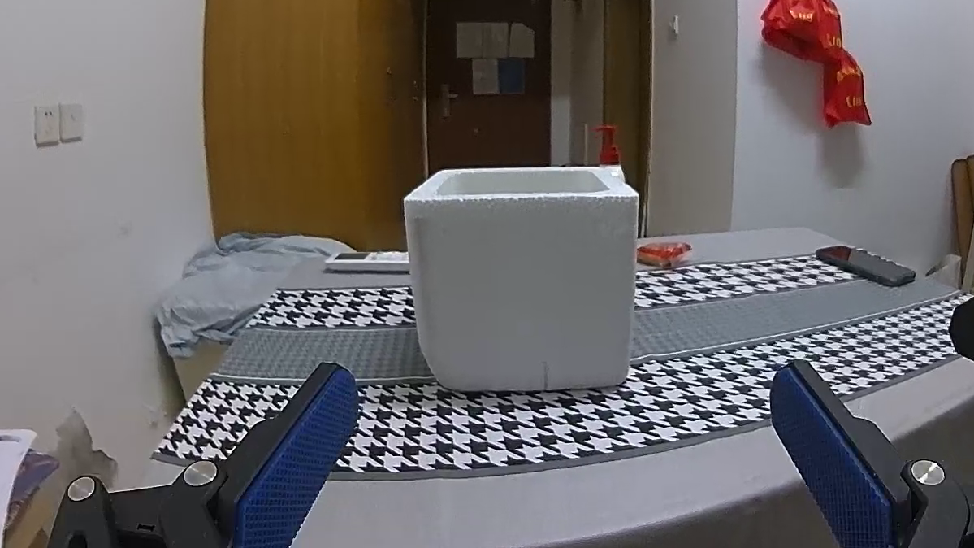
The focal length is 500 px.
If the photo were flipped vertically, which side would the small red packet near (664, 254) be on, left or right?
[A] left
[B] right
Answer: [B]
If the photo were rotated 180 degrees, which side of the black phone would the small red packet near (664, 254) be on, left or right?
[A] left
[B] right
Answer: [B]
If you cut the picture in two and binned the half with the black phone, which half, left or right, did you bin?
[A] right
[B] left
Answer: [A]
